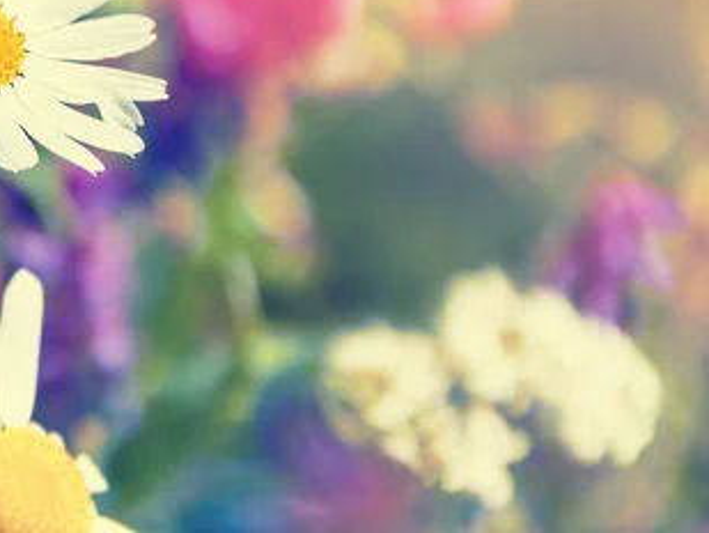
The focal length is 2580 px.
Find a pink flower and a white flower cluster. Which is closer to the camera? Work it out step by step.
Pink flower: at (267, 8), depth ≈ 40.1 cm
White flower cluster: at (494, 387), depth ≈ 34.7 cm
Depths: 34.7 < 40.1
Closer: white flower cluster
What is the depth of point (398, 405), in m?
0.345
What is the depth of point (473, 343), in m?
0.356
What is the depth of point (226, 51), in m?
0.400
